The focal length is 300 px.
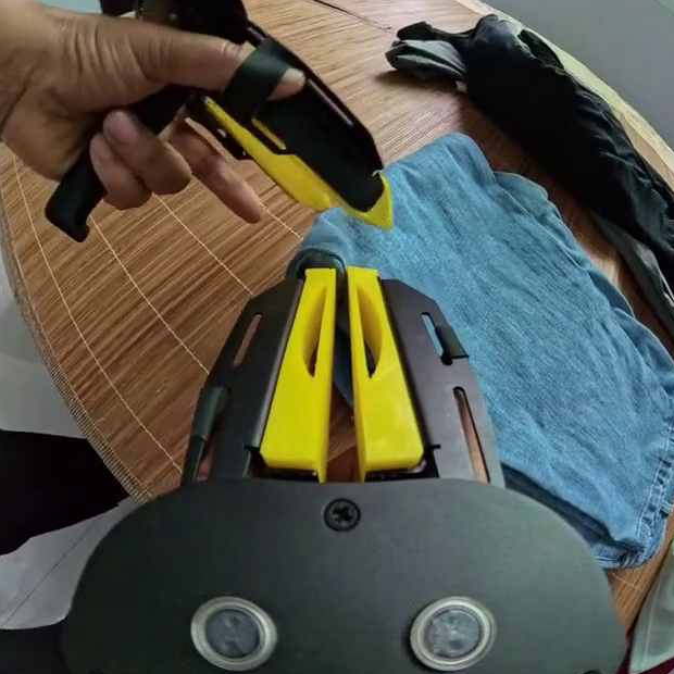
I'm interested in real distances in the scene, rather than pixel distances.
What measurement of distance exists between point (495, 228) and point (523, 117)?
25.3 cm

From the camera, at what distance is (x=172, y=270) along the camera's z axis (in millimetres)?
257

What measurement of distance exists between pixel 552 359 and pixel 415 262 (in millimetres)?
181

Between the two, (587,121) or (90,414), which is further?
(587,121)

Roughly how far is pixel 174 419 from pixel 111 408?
61mm

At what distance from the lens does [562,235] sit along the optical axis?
1.033ft

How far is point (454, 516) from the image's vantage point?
0.049 m

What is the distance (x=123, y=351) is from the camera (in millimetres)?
233

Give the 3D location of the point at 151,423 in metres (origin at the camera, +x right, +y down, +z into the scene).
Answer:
(-0.153, 0.077, 0.224)

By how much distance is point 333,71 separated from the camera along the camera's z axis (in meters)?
0.366

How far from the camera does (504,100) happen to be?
0.345 m

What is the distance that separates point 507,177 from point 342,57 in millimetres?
363

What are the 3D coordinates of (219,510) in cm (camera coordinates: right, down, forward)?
(-2.2, 3.3, 5.1)

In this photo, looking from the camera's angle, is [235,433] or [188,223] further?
[188,223]

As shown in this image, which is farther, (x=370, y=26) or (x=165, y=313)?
(x=370, y=26)

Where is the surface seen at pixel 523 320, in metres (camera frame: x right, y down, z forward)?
(0.194, -0.012, 0.281)

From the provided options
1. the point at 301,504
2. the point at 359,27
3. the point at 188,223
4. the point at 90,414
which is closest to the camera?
the point at 301,504

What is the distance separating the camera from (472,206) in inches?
11.98

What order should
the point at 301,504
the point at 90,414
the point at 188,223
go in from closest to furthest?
the point at 301,504
the point at 90,414
the point at 188,223

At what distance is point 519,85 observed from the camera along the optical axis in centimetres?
30.0

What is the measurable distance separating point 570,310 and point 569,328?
23mm

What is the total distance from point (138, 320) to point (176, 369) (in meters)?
0.060

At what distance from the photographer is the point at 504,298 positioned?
0.285 m
